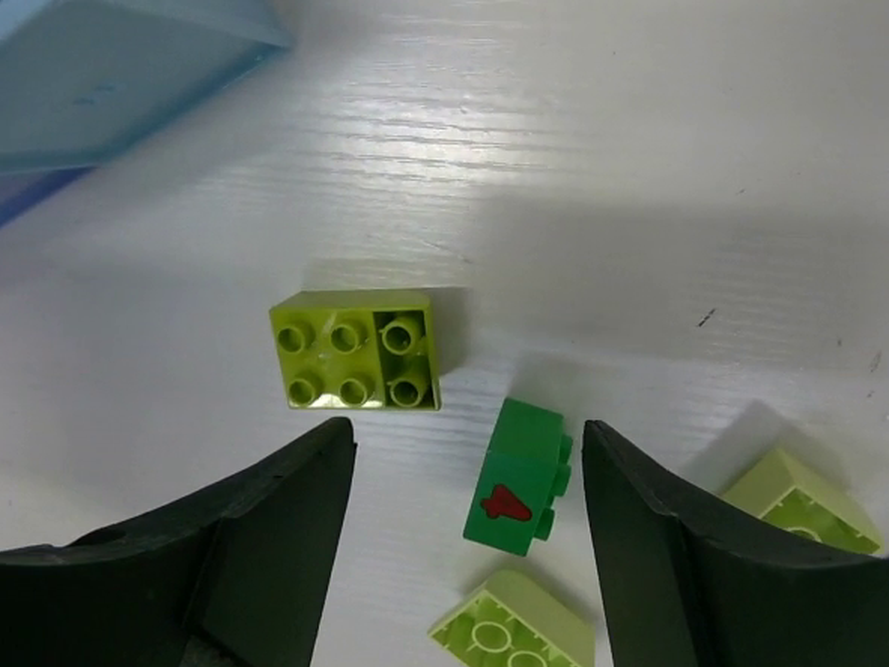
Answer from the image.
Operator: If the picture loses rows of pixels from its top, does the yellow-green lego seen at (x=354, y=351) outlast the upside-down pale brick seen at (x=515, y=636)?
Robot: no
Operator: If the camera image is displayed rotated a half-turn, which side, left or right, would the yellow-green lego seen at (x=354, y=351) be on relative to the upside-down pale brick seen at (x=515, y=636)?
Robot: right
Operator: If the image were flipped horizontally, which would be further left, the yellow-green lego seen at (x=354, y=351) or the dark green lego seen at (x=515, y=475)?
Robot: the dark green lego
